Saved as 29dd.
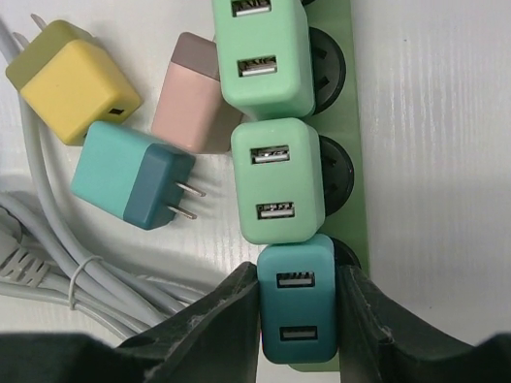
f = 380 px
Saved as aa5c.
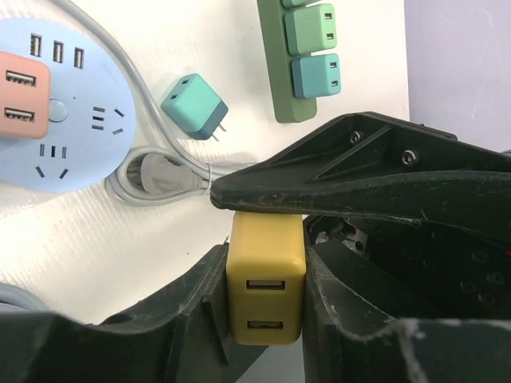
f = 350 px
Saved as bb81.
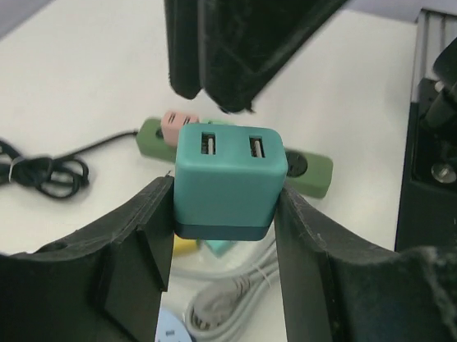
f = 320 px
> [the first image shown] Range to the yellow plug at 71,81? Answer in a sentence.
The distance between the camera and the yellow plug at 71,81 comes out to 17.4cm.
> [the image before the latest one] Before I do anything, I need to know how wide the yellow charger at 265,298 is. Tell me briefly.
The yellow charger at 265,298 is approximately 2.5cm in width.
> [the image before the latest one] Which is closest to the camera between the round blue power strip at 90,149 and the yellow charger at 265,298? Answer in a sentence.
Between the round blue power strip at 90,149 and the yellow charger at 265,298, the one that comes first in depth is the yellow charger.
